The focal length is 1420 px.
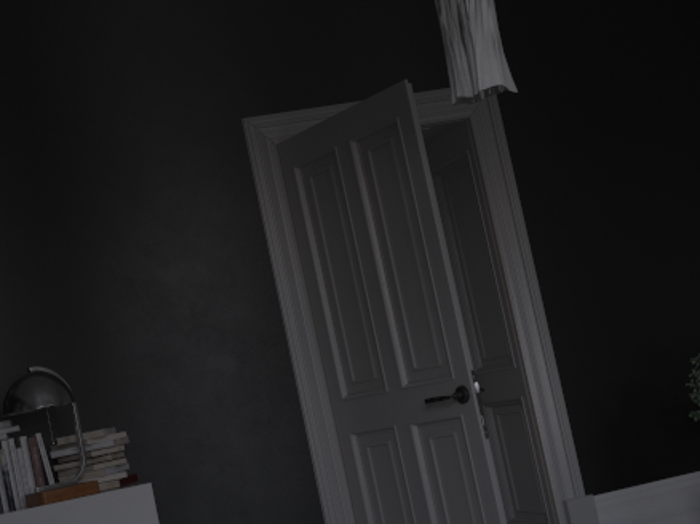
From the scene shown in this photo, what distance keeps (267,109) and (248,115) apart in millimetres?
108

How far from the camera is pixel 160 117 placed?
695cm

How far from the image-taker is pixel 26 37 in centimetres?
678

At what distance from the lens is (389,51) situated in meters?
7.41

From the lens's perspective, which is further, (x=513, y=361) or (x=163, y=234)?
(x=513, y=361)

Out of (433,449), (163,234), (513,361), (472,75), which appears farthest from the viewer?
(513,361)

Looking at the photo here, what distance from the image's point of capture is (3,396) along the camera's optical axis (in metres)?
6.48

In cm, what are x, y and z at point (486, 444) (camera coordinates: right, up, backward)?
(58, -78, -613)

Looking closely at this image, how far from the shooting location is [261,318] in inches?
274

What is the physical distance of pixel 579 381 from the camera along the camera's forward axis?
24.6 ft

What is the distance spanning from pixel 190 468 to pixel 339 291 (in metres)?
1.11

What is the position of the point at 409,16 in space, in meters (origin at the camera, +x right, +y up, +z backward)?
(0.30, 1.27, -7.48)

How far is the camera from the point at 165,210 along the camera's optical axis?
688 centimetres

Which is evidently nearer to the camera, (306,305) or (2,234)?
(2,234)

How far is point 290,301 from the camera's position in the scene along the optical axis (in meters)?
7.00

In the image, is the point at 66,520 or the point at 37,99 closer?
the point at 66,520

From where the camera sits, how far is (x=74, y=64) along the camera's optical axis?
269 inches

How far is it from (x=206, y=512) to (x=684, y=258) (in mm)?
2941

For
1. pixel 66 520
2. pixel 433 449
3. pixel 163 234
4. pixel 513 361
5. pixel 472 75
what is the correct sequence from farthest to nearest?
pixel 513 361
pixel 163 234
pixel 433 449
pixel 66 520
pixel 472 75

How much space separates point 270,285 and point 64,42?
61.4 inches

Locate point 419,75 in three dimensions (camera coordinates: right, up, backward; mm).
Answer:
(352, 961, -7450)

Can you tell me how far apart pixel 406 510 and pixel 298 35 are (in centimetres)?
245

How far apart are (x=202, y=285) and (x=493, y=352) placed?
5.86ft
